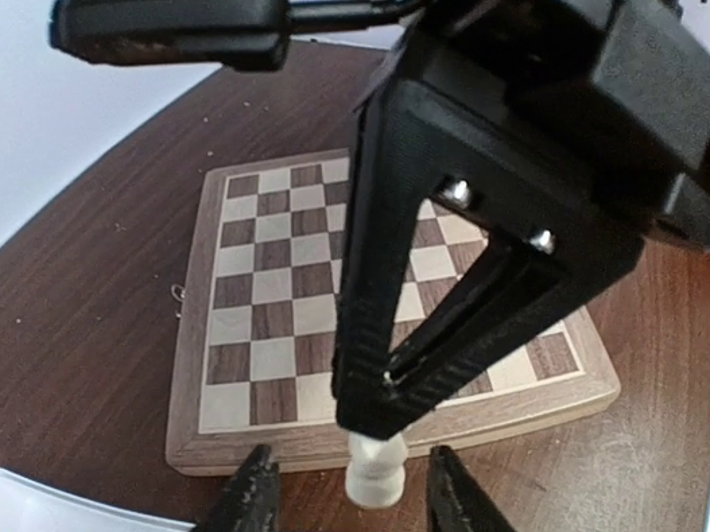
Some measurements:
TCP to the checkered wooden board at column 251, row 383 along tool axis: 14.4 centimetres
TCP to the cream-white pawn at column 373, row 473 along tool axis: 1.1 centimetres
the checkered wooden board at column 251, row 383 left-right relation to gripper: left
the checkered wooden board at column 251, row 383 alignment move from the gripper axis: left: 6.4 centimetres / down: 11.1 centimetres
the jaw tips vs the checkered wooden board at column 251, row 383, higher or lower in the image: lower
